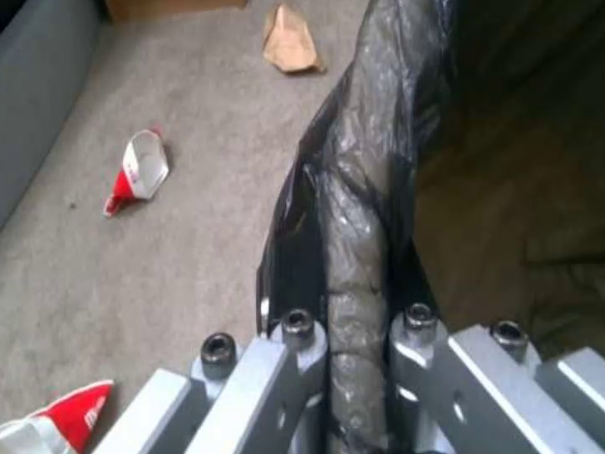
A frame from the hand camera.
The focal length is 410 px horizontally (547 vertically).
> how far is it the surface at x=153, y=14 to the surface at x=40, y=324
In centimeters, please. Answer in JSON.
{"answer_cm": 75.7}
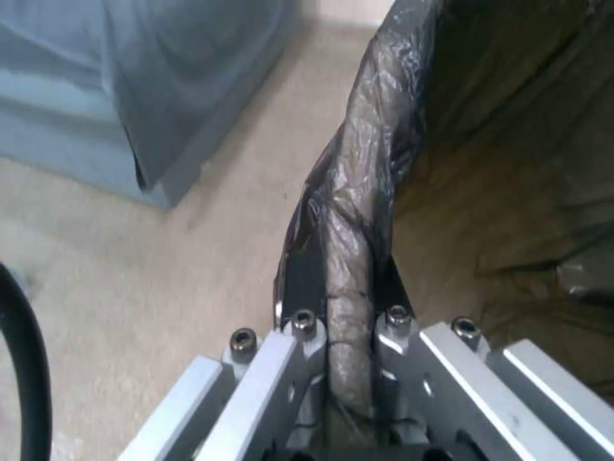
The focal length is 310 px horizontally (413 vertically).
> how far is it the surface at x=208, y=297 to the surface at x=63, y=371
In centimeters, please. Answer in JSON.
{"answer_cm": 23.3}
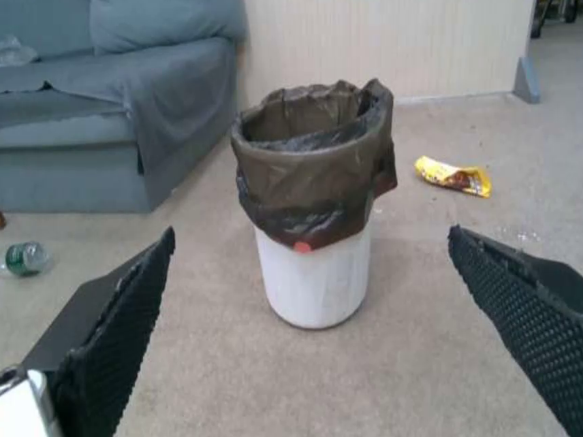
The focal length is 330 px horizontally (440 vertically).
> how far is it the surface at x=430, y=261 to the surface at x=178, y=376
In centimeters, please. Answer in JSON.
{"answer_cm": 50.0}
